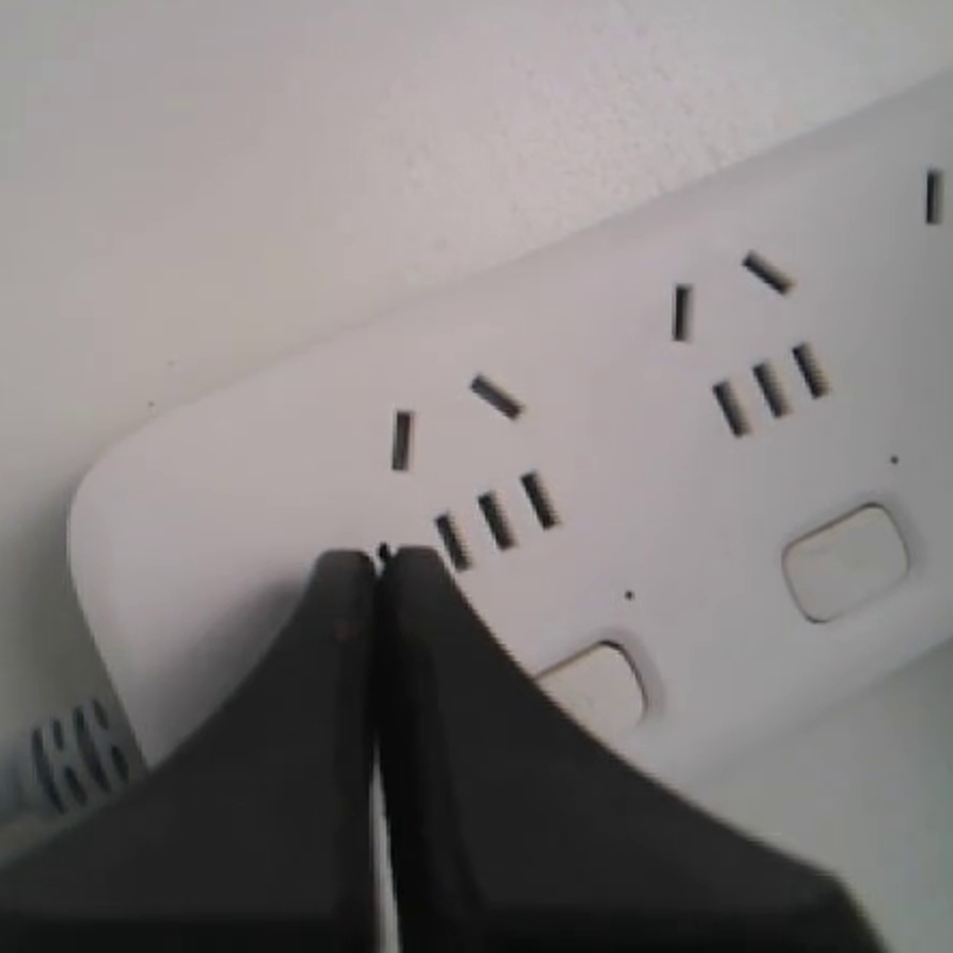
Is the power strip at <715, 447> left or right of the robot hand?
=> right
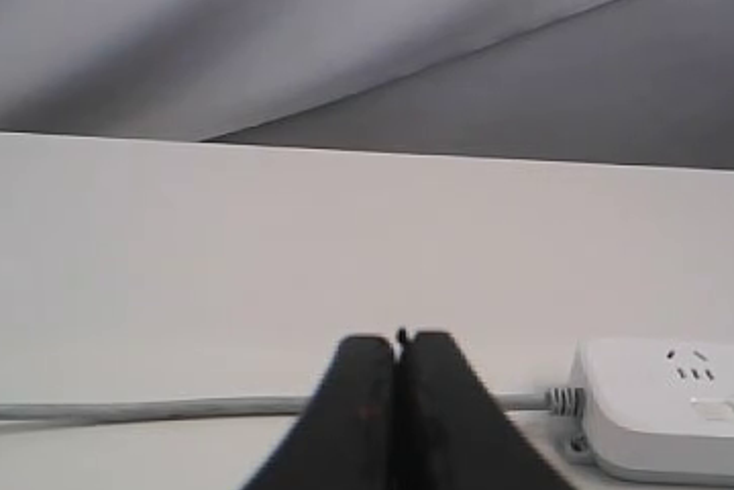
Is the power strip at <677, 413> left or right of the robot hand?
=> right
